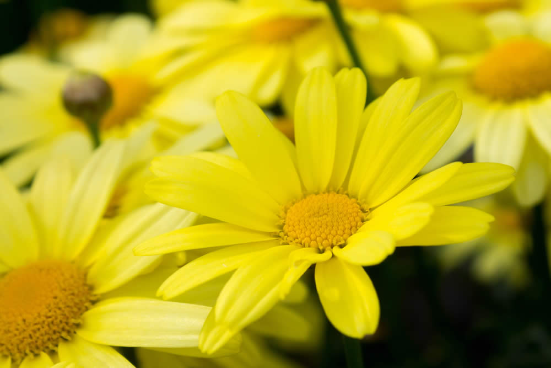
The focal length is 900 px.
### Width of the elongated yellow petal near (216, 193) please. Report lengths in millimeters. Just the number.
9

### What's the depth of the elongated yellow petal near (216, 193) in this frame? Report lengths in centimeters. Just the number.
13.7

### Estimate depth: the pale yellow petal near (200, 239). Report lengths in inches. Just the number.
5.1

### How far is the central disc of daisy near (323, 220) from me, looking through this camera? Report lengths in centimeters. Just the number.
13.7

